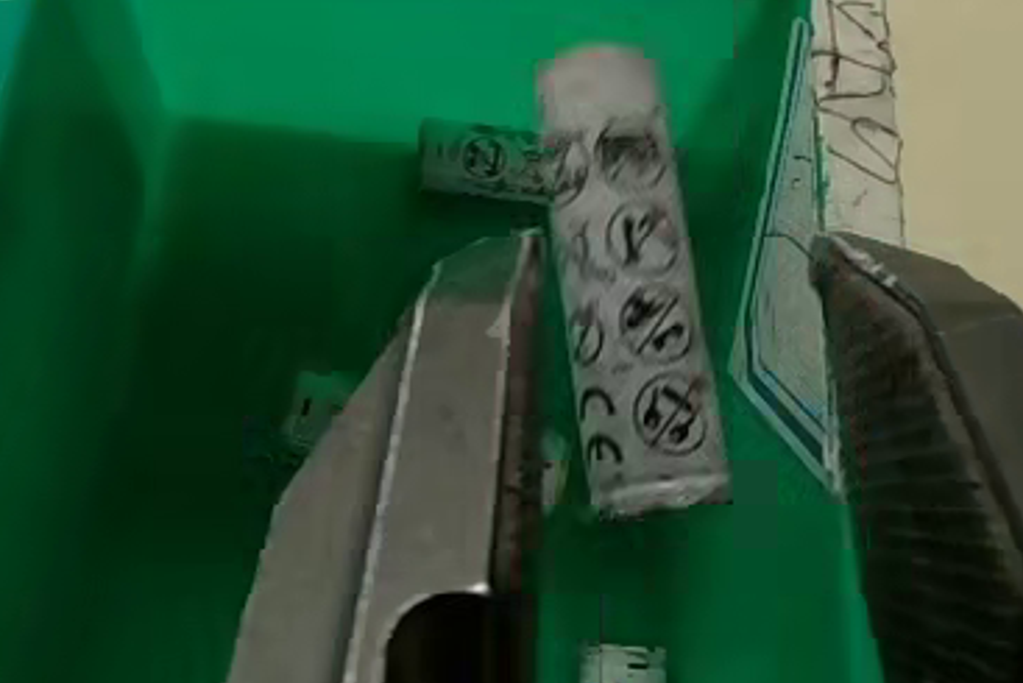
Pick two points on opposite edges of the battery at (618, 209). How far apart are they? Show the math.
Physical size: about 5.8 cm
Edge pixels: (596, 47), (661, 508)
Size in the image = sqrt((661 - 596)^2 + (508 - 47)^2) = 466 px
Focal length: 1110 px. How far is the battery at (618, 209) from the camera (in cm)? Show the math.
Distance from the camera = focal length * physical size / size in the image = 1110 * 5.8 / 466 = 13.8 cm
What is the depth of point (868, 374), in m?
0.08
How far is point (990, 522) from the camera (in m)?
0.06
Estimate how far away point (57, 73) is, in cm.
14.9
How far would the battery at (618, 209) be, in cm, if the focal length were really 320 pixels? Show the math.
Distance from the camera = focal length * physical size / size in the image = 320 * 5.8 / 466 = 4.0 cm
